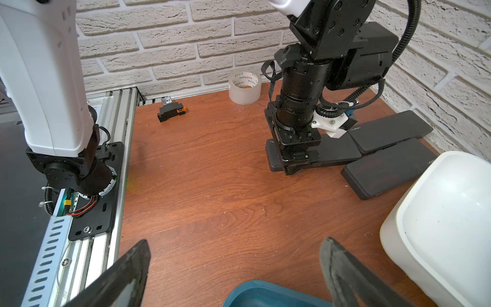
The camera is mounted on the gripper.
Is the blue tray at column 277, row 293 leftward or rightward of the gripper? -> right
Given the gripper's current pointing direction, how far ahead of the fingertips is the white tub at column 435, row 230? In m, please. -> 0.153
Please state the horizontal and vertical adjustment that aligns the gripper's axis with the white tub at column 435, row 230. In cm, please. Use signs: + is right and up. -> (34.8, -16.5)
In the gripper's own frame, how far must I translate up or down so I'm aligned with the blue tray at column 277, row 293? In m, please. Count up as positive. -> -0.152
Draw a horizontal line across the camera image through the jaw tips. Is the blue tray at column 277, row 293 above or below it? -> below
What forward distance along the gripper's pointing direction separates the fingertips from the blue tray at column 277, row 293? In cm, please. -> 5.4
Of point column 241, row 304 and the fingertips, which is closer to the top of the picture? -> the fingertips
